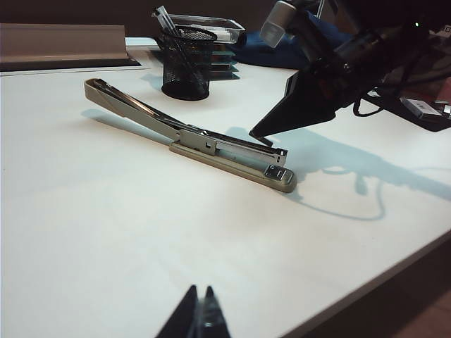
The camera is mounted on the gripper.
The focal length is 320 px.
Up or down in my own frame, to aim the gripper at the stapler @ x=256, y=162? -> Down.
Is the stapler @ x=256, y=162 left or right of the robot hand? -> Right.
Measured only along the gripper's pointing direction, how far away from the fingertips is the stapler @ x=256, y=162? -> 283 mm.
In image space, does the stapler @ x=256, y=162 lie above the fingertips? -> Yes.
